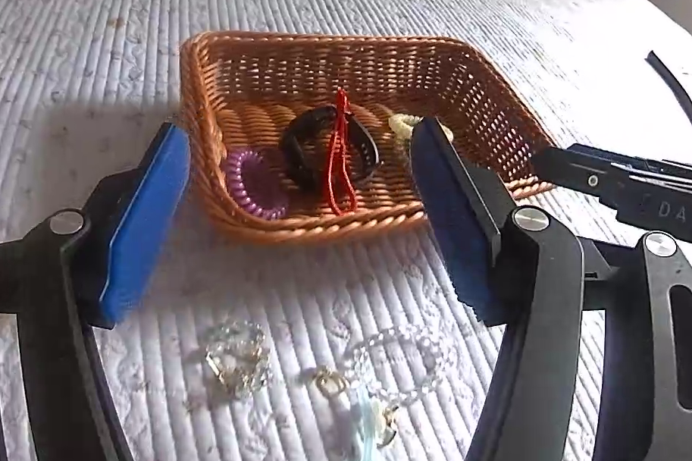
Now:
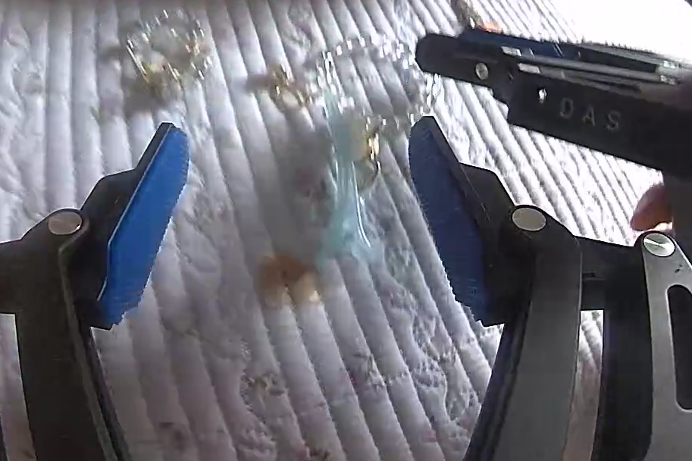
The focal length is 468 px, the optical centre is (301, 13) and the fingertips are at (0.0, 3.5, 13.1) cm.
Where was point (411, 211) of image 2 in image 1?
[418, 457]
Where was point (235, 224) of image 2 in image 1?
out of view
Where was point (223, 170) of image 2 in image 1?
[282, 443]
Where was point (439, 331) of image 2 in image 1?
out of view
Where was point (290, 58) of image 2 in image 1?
[333, 351]
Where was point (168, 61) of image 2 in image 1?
[239, 364]
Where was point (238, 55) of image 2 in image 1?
[292, 353]
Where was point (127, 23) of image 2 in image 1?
[203, 330]
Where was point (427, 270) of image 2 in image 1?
out of view
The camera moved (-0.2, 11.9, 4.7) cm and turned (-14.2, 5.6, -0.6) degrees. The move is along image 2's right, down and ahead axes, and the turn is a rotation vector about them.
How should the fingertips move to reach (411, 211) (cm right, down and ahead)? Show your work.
Match in image 1: (418, 457)
Lens distortion: too large to triangulate
Estimated depth ≈ 17.8 cm
Right of the camera ≈ 4.6 cm
Down from the camera ≈ 8.2 cm
From the fingertips = (right, down, depth) − fingertips = (4.6, 8.2, 17.8) − (0.0, 3.5, 13.1) = (4.6, 4.7, 4.7) cm
Between the fingers? no
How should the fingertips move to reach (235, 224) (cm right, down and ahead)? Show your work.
Match in image 1: out of view, so can't triangulate
Estimated depth ≈ 15.3 cm
Right of the camera ≈ -2.4 cm
Down from the camera ≈ 7.5 cm
From the fingertips = (right, down, depth) − fingertips = (-2.4, 7.5, 15.3) − (0.0, 3.5, 13.1) = (-2.4, 4.0, 2.2) cm
Between the fingers? no
